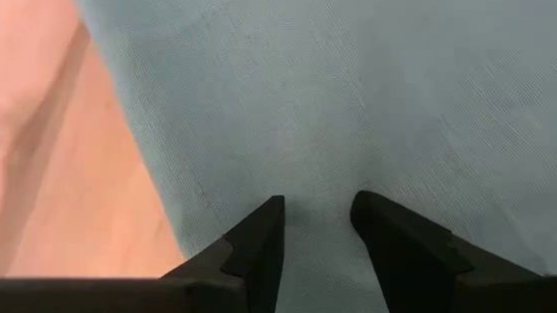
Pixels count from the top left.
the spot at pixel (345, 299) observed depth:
11 centimetres
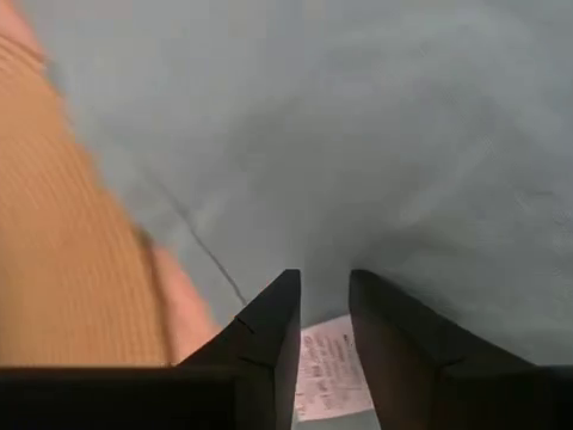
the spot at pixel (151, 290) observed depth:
15 centimetres
